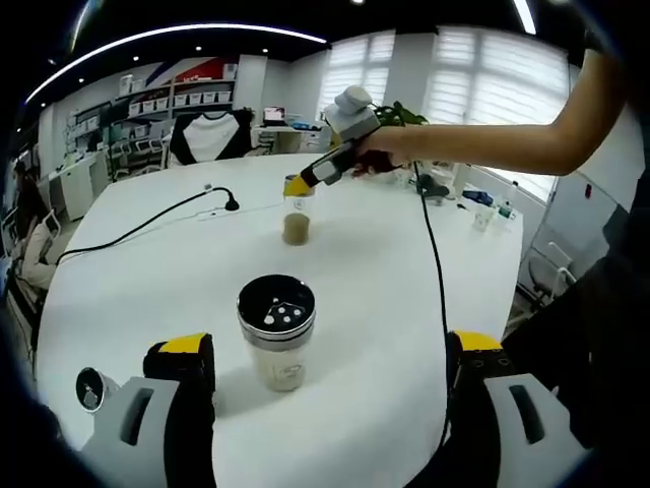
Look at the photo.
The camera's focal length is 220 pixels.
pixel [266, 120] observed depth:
2.71m.
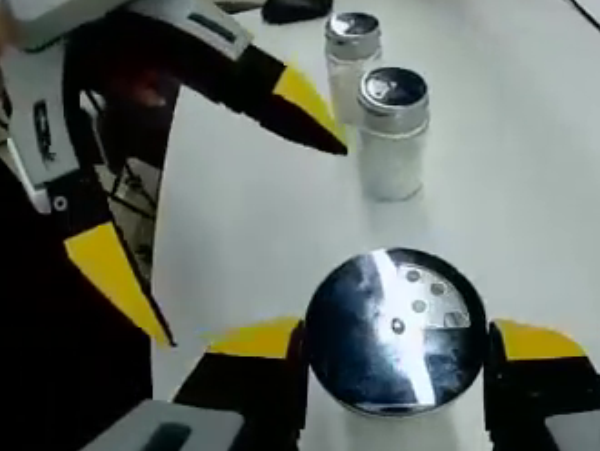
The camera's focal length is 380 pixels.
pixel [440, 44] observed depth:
0.39m.
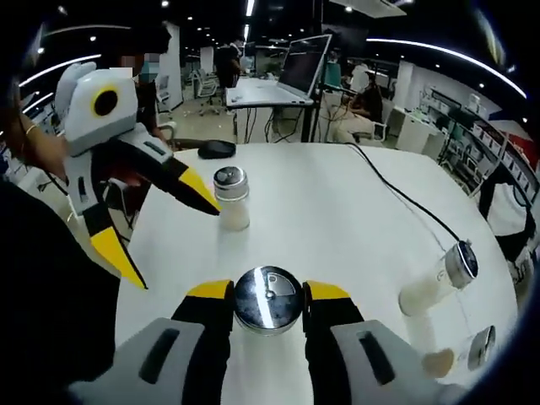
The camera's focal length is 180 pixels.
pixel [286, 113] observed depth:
2.34m.
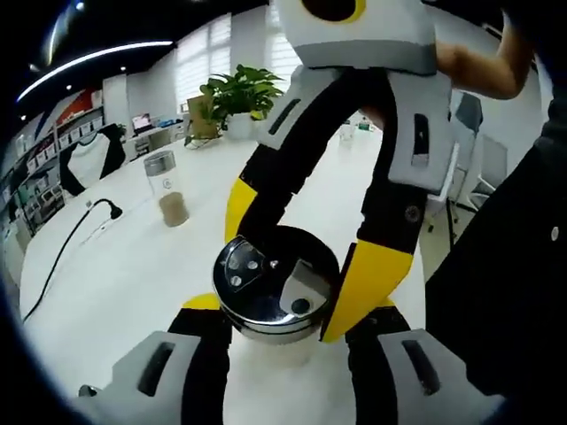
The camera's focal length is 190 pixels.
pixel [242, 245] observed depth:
0.09m.
